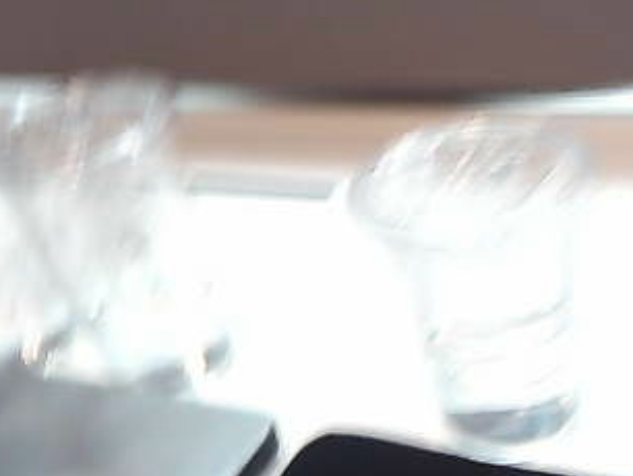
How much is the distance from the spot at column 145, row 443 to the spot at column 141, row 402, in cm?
Estimated: 3.4 cm.

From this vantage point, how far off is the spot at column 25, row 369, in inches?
Roughly 19.6 in.

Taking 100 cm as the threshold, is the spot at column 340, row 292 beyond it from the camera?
no

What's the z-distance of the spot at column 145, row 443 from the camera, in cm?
42.0 cm, roughly.

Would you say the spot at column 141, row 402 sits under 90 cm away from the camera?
yes

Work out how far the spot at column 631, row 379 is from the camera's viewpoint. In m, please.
I'd say 0.408 m.

